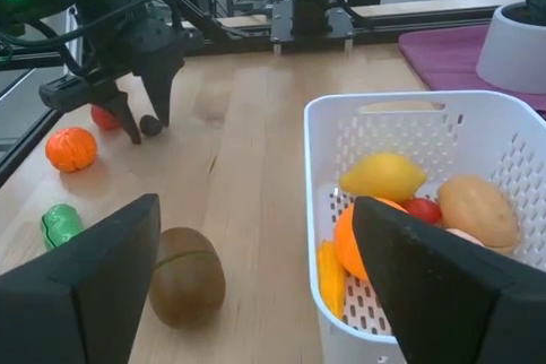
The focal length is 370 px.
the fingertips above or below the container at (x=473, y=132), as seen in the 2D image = below
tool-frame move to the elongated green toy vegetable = 13.8 centimeters to the left; 9.9 centimeters down; 16.0 centimeters forward
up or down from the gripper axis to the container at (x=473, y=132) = down
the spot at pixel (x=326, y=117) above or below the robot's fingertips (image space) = above
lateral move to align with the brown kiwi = 3.0 centimeters to the left
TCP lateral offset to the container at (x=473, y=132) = 18.3 centimeters to the right
